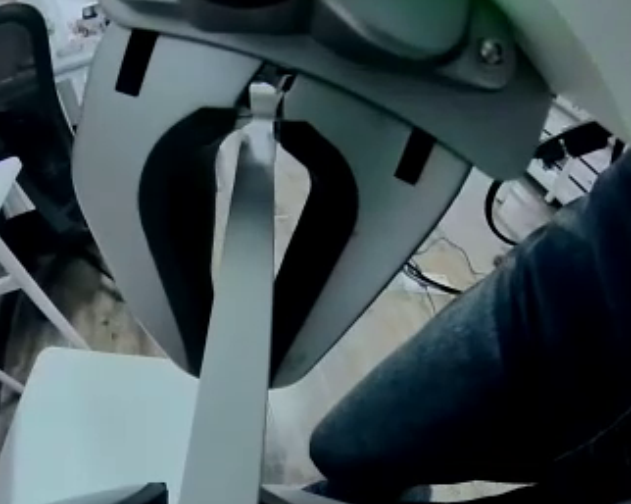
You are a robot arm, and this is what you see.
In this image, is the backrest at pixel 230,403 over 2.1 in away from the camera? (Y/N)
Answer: Y
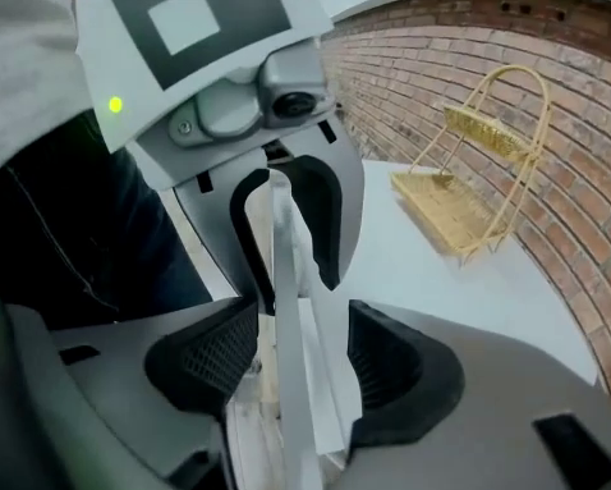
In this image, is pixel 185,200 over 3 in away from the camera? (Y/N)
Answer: Y
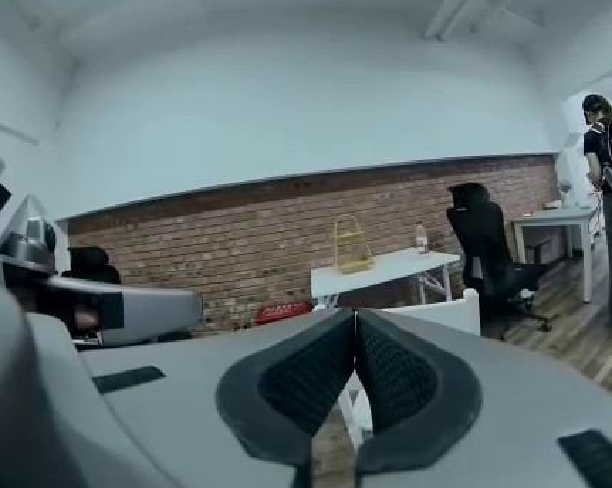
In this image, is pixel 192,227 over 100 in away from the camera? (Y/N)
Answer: N
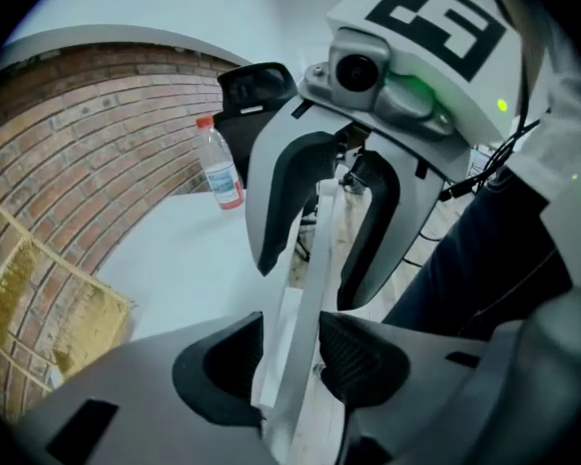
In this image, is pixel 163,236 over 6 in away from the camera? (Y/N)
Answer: Y
